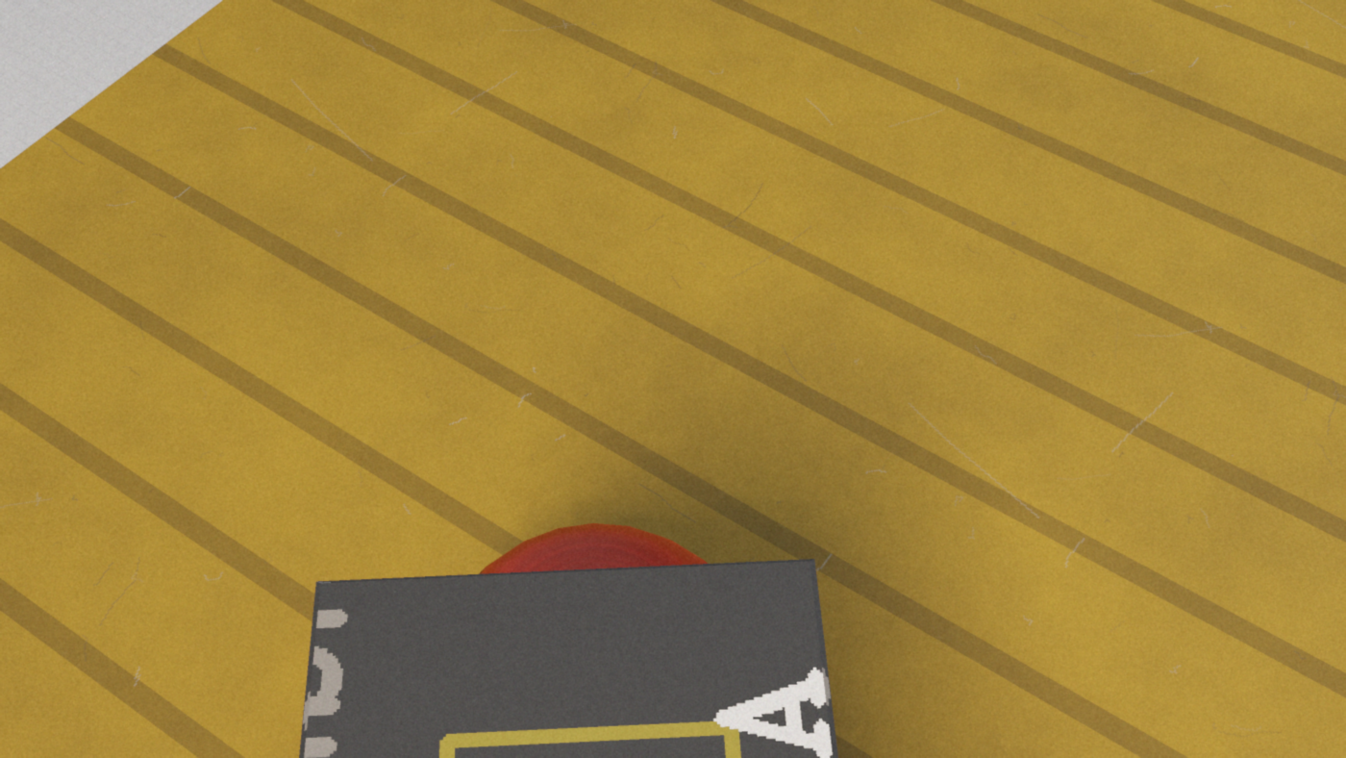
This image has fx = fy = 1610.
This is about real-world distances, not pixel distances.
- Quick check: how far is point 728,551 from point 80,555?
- 161 mm.
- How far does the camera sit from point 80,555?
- 402 mm.
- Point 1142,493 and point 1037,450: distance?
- 28 mm.
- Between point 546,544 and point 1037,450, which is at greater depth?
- Point 1037,450.
